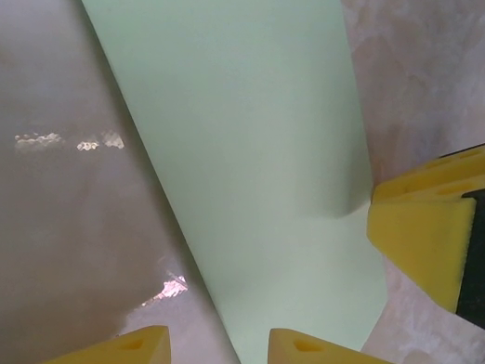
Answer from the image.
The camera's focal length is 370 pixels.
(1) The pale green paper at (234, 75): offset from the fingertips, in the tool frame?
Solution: 4 millimeters right; 60 millimeters up; 47 millimeters forward
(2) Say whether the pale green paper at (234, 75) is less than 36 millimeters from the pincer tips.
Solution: nope
